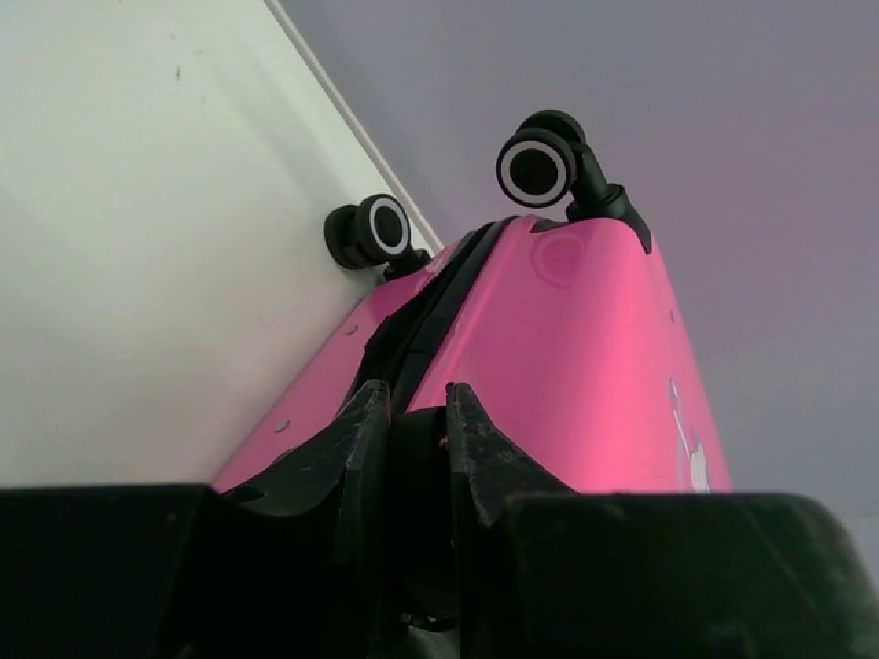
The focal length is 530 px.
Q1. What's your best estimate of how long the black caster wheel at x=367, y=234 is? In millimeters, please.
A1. 71 millimeters

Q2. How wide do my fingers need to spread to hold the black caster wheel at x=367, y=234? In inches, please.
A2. 1.9 inches

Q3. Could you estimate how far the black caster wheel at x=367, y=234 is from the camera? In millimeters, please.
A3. 404 millimeters

